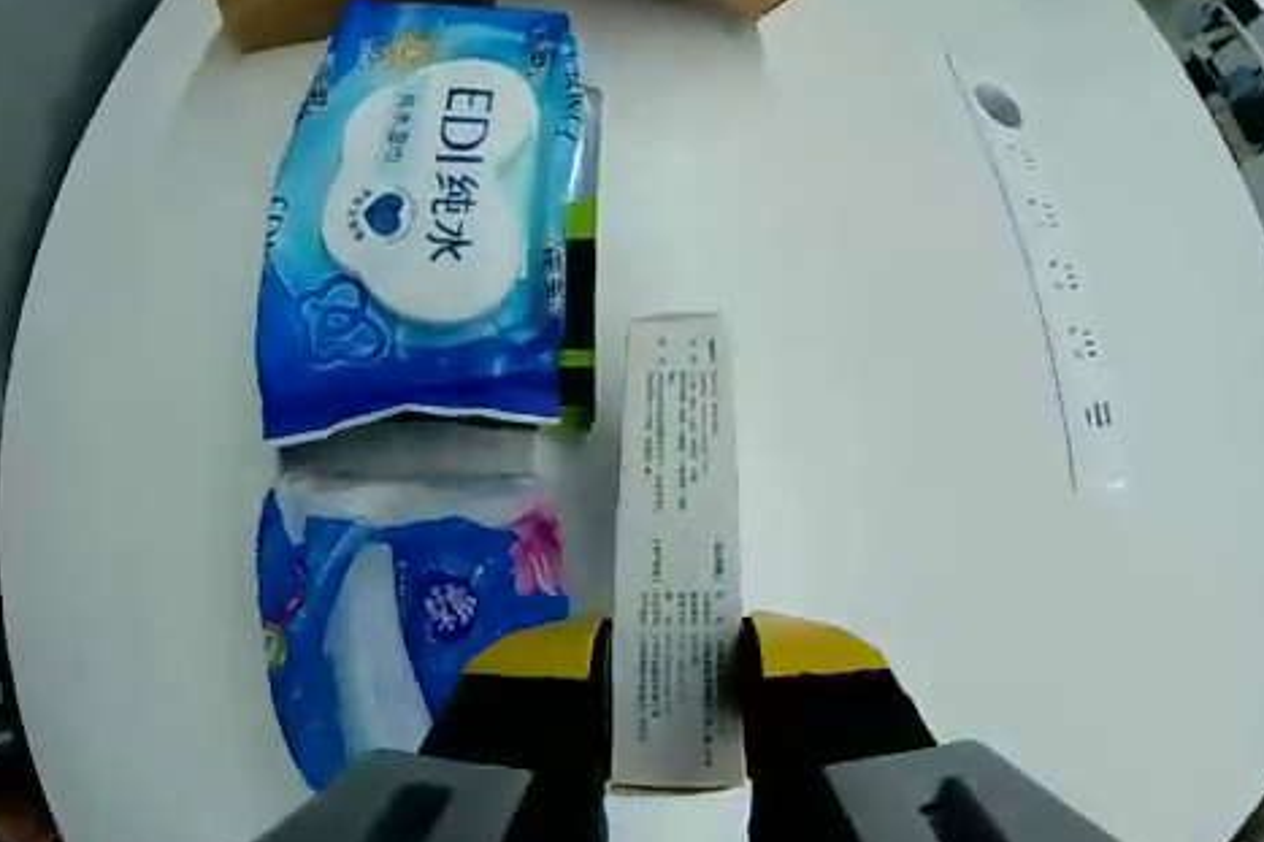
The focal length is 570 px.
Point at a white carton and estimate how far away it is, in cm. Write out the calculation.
Pixel: (678, 548)
Edge pixels: (618, 552), (737, 552)
Span in the image = 737 - 618 = 119 px
True span ~ 2.6 cm
Distance from the camera = focal length * true span / span in the image = 570 * 2.6 / 119 = 12.5 cm
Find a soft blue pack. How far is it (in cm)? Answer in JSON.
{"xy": [412, 296], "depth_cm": 16.6}
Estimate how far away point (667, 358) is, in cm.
14.6
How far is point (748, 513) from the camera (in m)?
0.20
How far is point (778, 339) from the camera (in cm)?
22.5
